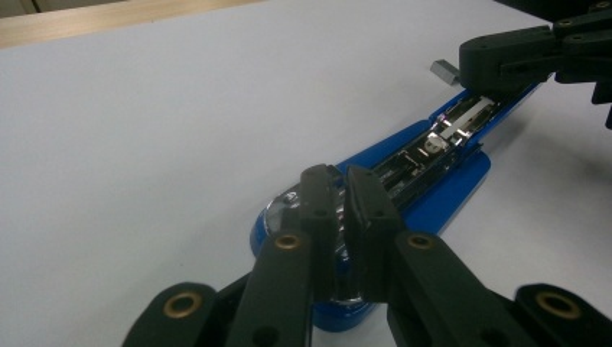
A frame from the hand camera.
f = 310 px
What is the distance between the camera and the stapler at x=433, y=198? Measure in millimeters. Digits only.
142
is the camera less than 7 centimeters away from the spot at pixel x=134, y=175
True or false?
false
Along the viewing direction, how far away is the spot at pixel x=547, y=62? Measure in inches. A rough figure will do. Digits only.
6
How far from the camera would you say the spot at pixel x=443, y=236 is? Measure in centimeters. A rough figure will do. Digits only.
15
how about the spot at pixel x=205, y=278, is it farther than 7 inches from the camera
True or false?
false
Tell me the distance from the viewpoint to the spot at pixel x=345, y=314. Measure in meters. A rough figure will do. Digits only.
0.09
